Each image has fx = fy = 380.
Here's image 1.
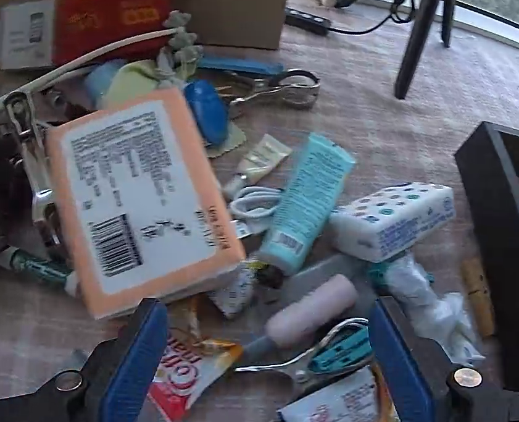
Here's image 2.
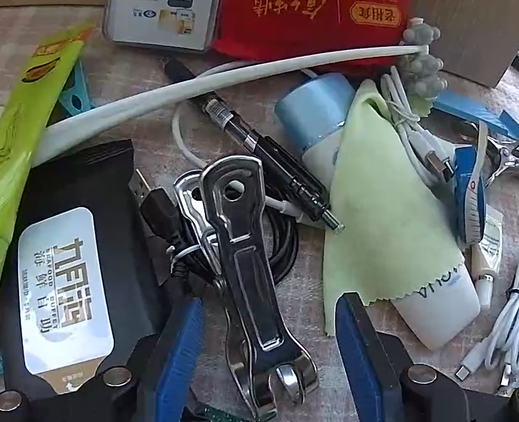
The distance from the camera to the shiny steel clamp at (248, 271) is 0.117 m.
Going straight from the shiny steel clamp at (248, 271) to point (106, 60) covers 0.169 m.
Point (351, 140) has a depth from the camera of 0.161 m.
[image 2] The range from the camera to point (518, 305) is 0.159 m.
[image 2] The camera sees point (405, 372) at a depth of 0.075 m.
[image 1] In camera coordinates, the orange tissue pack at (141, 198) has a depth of 0.184 m.
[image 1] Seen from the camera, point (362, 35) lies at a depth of 0.391 m.
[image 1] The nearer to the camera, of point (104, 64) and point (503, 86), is point (104, 64).
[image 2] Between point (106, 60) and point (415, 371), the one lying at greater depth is point (106, 60).
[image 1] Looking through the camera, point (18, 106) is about 0.191 m away.
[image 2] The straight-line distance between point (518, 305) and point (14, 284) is 0.239 m.
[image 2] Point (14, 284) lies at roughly 0.133 m from the camera.
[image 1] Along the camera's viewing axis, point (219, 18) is 0.319 m out.
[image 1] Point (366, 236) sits 0.204 m from the camera.
